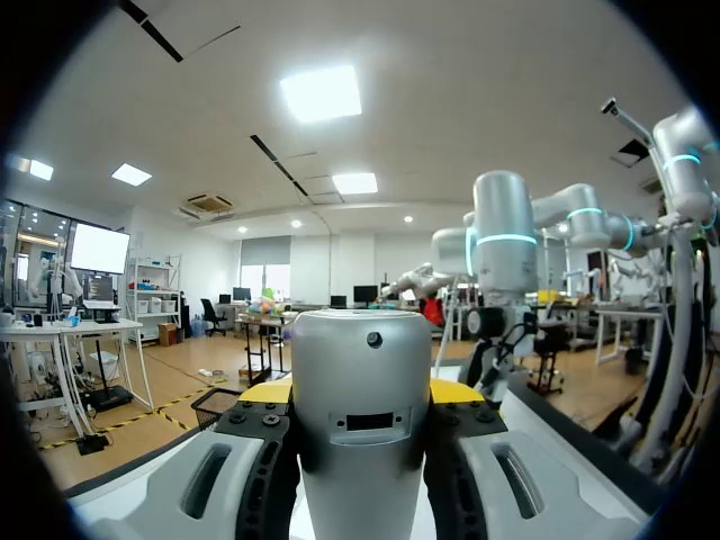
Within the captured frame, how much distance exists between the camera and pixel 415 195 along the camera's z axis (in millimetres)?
3751

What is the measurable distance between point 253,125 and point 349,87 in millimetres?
1053

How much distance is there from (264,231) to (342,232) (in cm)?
176.7

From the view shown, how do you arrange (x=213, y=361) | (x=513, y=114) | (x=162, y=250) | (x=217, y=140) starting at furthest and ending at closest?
(x=162, y=250) → (x=213, y=361) → (x=217, y=140) → (x=513, y=114)

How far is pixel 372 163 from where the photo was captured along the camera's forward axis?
2.801 m

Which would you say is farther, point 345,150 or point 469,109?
point 345,150

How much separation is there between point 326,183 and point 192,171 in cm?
200.9

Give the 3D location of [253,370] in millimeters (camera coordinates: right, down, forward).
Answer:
(-1249, 1031, 2313)

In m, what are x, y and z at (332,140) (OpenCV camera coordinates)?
(-0.359, -1.503, 2.257)

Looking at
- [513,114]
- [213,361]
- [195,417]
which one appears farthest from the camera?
[213,361]

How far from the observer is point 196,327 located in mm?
4107

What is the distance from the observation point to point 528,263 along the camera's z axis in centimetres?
27.9

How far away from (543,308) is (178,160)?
19.886 feet

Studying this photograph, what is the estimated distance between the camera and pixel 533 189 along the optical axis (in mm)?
3018

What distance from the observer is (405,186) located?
3.438m

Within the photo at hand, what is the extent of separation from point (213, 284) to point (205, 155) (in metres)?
3.574

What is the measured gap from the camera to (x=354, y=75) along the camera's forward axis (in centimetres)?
128.9

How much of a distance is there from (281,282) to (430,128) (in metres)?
4.265

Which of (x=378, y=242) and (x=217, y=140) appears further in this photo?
(x=378, y=242)

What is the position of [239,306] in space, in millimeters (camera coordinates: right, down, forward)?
(-2820, 627, 4764)

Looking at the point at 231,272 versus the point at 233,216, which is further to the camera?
the point at 231,272

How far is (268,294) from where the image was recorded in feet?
7.874

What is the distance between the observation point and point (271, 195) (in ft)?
11.639
